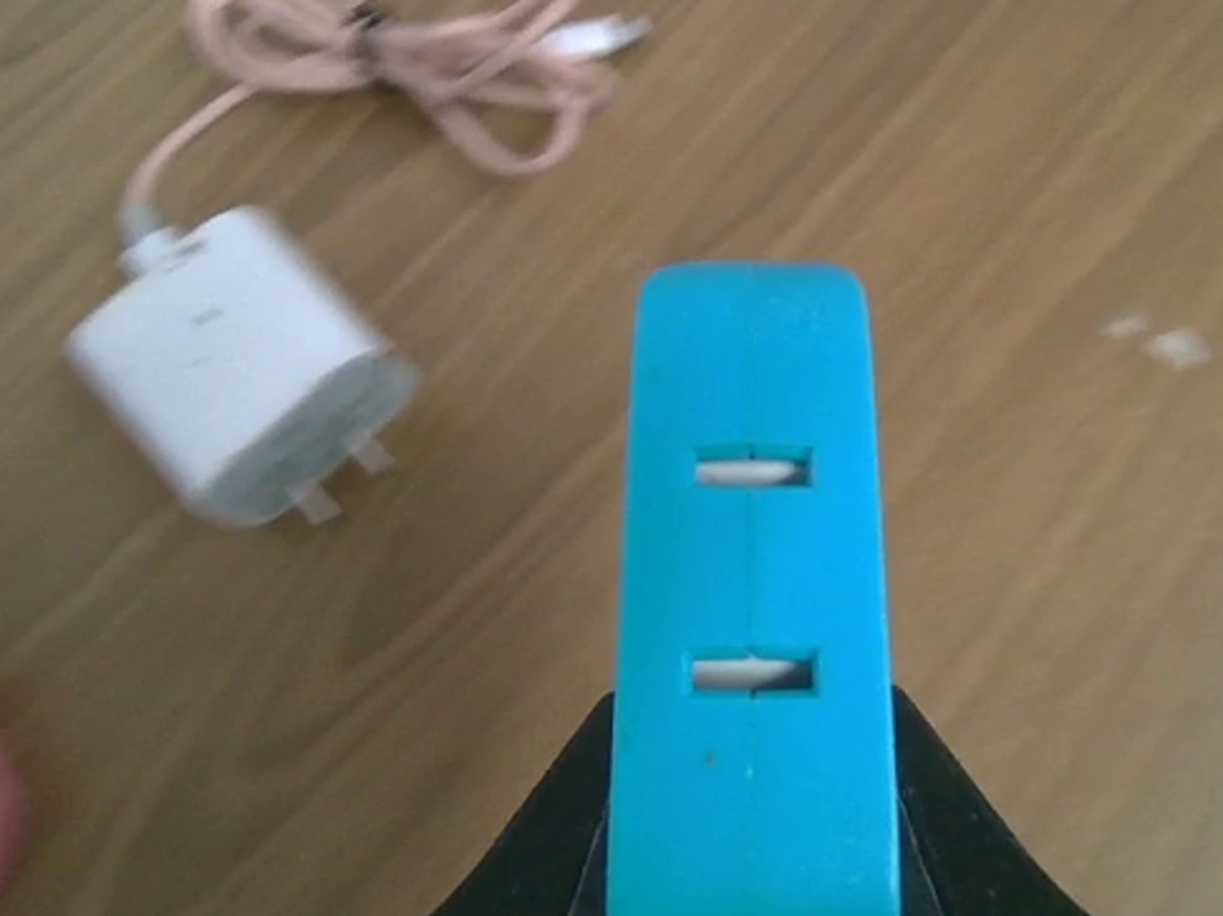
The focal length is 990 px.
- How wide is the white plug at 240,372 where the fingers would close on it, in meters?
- Approximately 0.043m
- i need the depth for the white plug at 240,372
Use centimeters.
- Approximately 17.3cm
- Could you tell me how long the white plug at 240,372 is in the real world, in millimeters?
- Approximately 61mm
